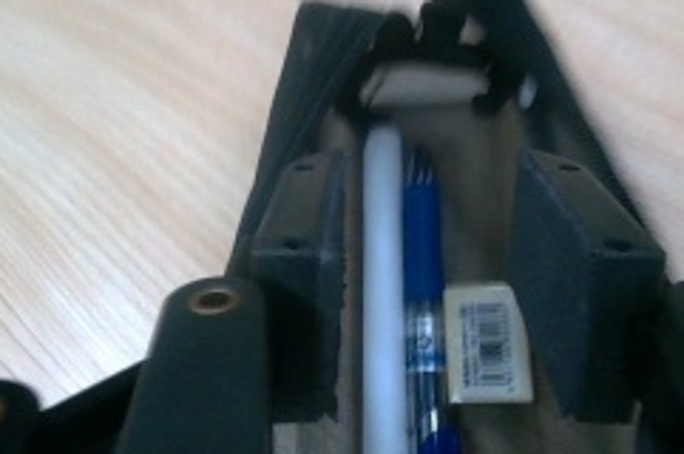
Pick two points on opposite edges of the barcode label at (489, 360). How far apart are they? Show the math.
Actual span ~ 3.3 cm
Endpoints: (489, 285), (489, 401)
Span in pixels = 401 - 285 = 116 px
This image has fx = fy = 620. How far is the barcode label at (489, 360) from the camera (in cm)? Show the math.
Distance from the camera = focal length * actual span / span in pixels = 620 * 3.3 / 116 = 17.6 cm
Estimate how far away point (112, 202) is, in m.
0.225
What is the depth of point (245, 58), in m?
0.245
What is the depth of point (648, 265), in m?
0.073
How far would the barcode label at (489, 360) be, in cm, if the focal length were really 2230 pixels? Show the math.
Distance from the camera = focal length * actual span / span in pixels = 2230 * 3.3 / 116 = 63.4 cm
